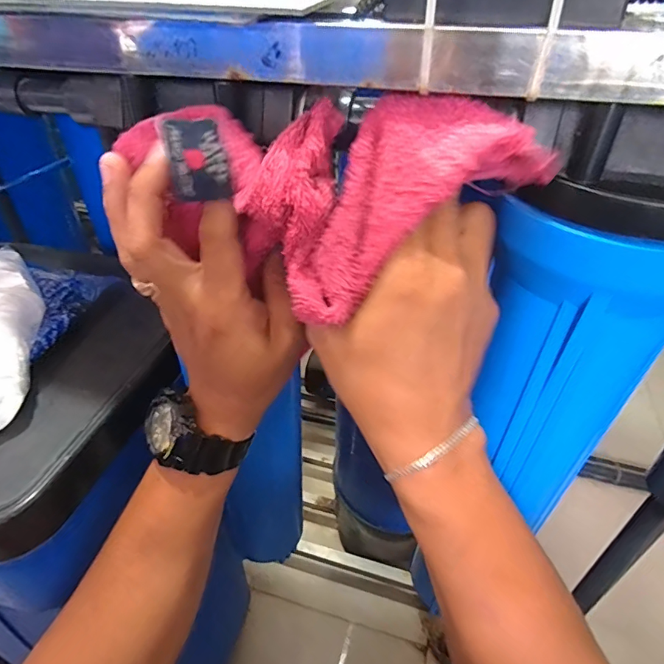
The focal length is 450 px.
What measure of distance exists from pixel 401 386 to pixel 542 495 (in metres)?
0.227

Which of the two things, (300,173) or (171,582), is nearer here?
(300,173)

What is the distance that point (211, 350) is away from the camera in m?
0.262

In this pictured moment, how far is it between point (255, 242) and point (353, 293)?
6.7cm

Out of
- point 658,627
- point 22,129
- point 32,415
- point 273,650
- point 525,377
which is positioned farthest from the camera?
point 273,650

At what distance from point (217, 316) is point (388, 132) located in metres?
0.128

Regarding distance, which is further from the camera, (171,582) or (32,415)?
(32,415)

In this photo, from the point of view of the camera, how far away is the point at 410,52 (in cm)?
20.3

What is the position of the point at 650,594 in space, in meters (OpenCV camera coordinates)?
(0.777, 0.644, 1.131)

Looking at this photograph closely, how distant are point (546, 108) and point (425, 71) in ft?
0.206

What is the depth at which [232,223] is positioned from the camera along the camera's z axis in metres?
0.232

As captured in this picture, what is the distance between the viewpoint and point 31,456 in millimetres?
309

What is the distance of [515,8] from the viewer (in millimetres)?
191

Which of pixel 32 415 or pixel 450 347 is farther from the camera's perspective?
pixel 32 415

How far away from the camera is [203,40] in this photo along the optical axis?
221 mm

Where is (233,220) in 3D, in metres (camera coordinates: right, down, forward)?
(-0.051, -0.057, 0.232)

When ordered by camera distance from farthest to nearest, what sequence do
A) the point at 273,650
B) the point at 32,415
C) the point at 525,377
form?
the point at 273,650
the point at 32,415
the point at 525,377

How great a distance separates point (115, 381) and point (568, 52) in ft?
1.227

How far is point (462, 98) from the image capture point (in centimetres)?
21.5

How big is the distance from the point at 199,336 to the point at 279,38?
15.7cm

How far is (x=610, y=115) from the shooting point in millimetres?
208

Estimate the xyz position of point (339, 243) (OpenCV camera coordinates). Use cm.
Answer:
(0.3, -4.2, 21.6)

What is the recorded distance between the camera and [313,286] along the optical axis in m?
0.225
